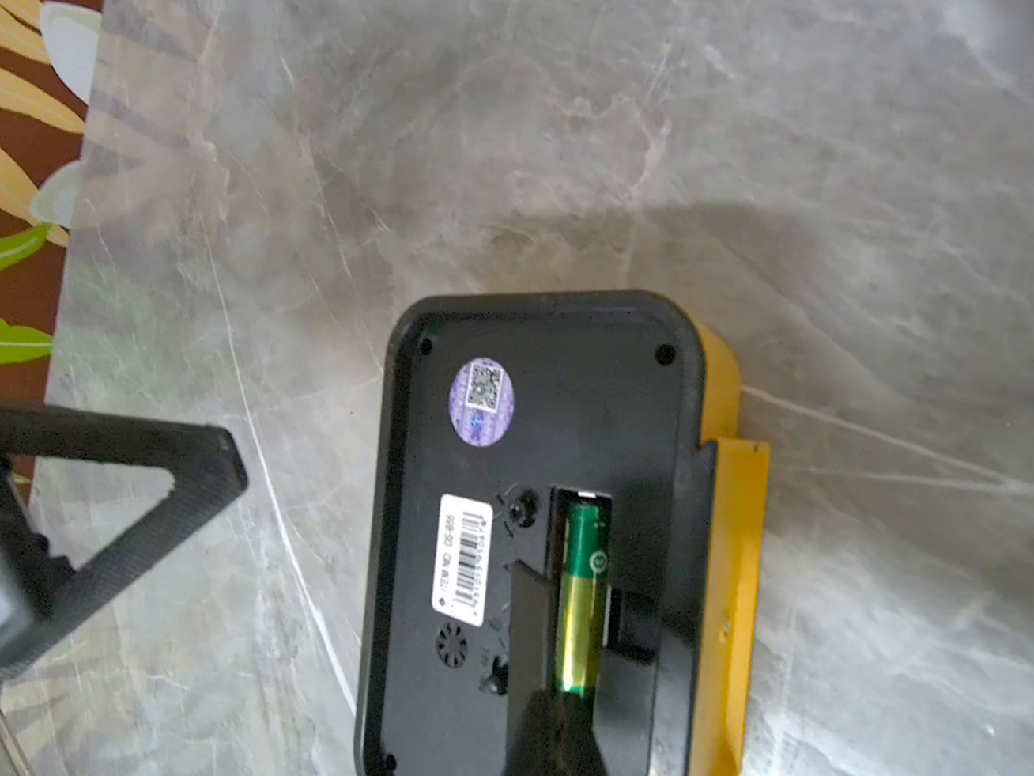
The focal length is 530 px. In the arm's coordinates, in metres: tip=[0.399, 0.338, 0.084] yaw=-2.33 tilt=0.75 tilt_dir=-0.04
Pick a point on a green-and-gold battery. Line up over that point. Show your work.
Green-and-gold battery: pixel (579, 594)
Going straight down, the gripper lands at: (625, 664)
Gap right in the image ≈ -0.010 m
Gap up in the image ≈ 0.014 m
Image right, in the arm's axes = (cos(yaw), sin(yaw)) = (cos(-2.33), sin(-2.33)) = (-0.688, -0.725)
Image up, in the arm's axes = (-sin(yaw), cos(yaw)) = (0.725, -0.688)
Move = gap right × image right + gap up × image up = -0.010 × (-0.688, -0.725) + 0.014 × (0.725, -0.688) = (0.017, -0.002) m
Goal = tip + move = (0.399, 0.338) + (0.017, -0.002) = (0.416, 0.336) m
Length of the move = √(0.017² + (-0.002)²) = 0.017 m
Lined up already (within 0.02 m)? 0.017 < 0.02, so yes
